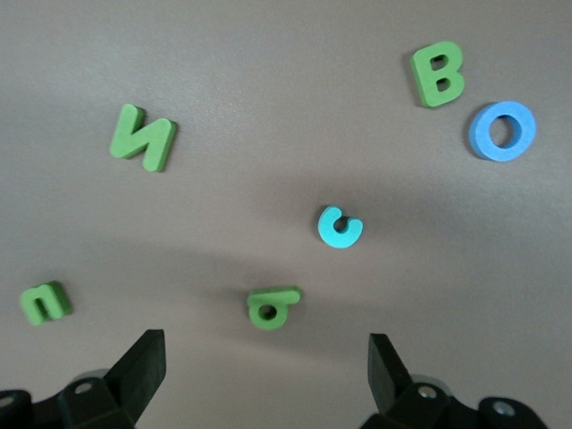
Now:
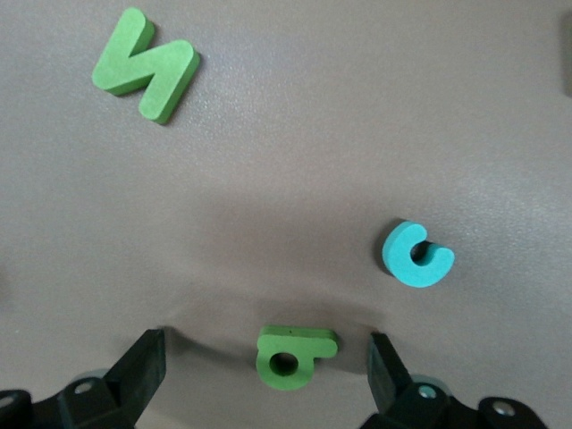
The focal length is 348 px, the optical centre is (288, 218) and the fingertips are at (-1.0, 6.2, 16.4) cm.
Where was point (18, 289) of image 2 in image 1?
[87, 294]
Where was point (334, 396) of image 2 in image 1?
[305, 328]
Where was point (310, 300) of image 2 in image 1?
[277, 268]
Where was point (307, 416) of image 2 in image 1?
[290, 344]
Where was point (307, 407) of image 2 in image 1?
[290, 338]
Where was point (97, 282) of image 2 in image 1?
[138, 281]
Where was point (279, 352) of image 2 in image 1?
[262, 305]
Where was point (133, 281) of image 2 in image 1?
[161, 275]
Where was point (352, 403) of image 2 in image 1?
[319, 331]
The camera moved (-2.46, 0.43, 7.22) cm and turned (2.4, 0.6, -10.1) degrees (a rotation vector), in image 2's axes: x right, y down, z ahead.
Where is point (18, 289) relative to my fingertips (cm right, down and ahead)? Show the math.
Match in image 1: (87, 294)
Lens distortion: small
With the camera's turn undone = (87, 294) rotated by (-2.4, -0.6, 10.1) degrees = (69, 272)
Shift in x = 69 - 18 = 51 px
Pixels from centre = 69 - 288 = -219 px
Depth = (focal length × move right - pixels from centre × move ahead) / shift = (348 × (-2.46) - (-219) × 7.22) / 51 = (-856.08 - (-1581.18)) / 51 = 725.1 / 51 = 14.2 cm
Right of the camera ≈ -11.2 cm
Down from the camera ≈ 2.9 cm
Offset = (right, down, depth) - fingertips = (-11.2, 2.9, 14.2) - (-1.0, 6.2, 16.4) = (-10.2, -3.3, -2.2) cm
Between the fingers? no
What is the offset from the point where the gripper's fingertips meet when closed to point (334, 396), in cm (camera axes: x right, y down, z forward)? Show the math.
Match in image 1: (305, 328)
Lens distortion: small
With the camera's turn undone = (305, 328) rotated by (-2.4, -0.6, 10.1) degrees = (280, 345)
Shift in x = 280 - 334 = -54 px
Pixels from centre = 280 - 288 = -8 px
Depth = (focal length × move right - pixels from centre × move ahead) / shift = (348 × (-2.46) - (-8) × 7.22) / (-54) = (-856.08 - (-57.76)) / (-54) = -798.32 / (-54) = 14.8 cm
Right of the camera = (x - centre x) × depth / focal length = (334 - 288) × 14.8 / 348 = 2.0 cm
Down from the camera = (y - centre y) × depth / focal length = (396 - 218) × 14.8 / 348 = 7.6 cm
Offset = (right, down, depth) - fingertips = (2.0, 7.6, 14.8) - (-1.0, 6.2, 16.4) = (3.0, 1.4, -1.6) cm
Between the fingers? maybe
